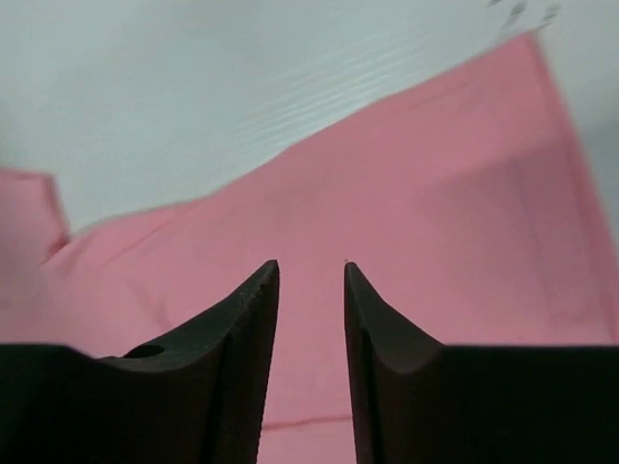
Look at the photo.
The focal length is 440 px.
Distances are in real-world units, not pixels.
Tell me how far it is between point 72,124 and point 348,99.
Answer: 23.1 centimeters
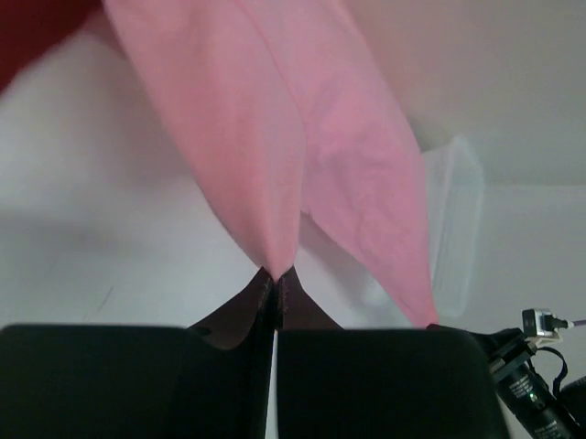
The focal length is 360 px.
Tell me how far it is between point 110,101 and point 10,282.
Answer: 15.8 centimeters
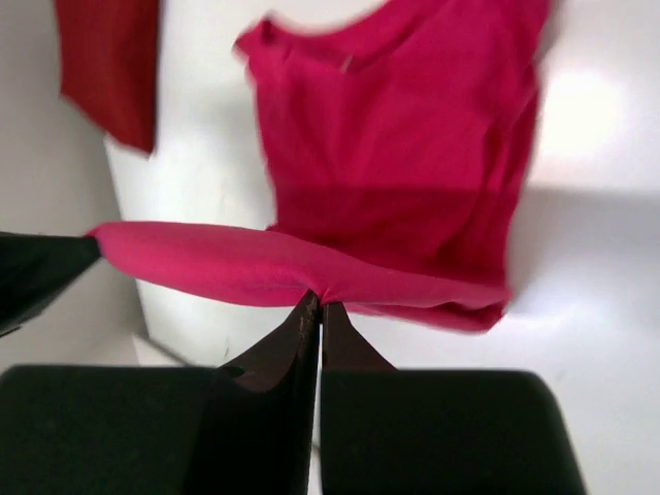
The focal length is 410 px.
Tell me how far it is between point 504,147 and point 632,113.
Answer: 6.4 centimeters
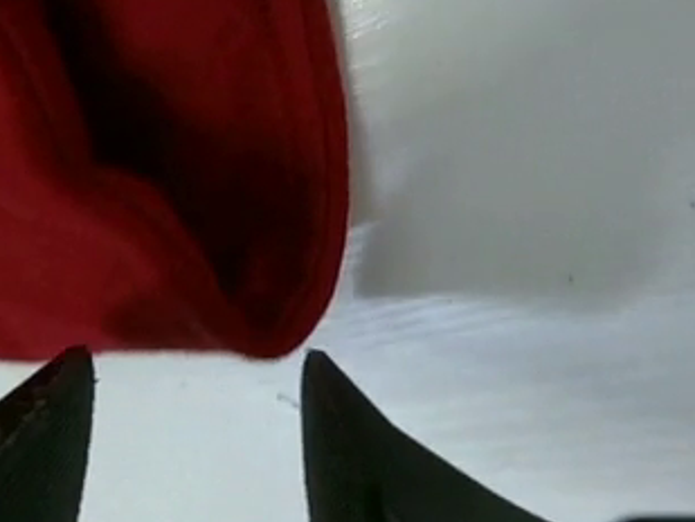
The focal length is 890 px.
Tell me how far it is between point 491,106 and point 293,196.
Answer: 3.4 centimeters
